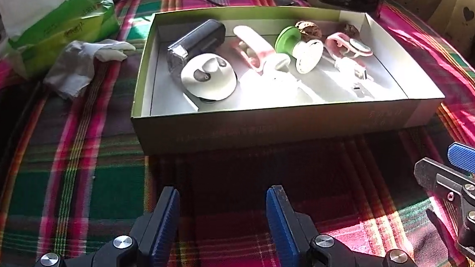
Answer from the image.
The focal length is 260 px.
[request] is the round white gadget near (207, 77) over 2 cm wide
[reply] yes
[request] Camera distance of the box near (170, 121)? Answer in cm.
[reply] 13.8 cm, roughly.
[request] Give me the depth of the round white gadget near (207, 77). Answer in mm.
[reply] Its depth is about 184 mm.
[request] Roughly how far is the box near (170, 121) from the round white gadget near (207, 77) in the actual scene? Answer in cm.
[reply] Somewhere around 6.0 cm.
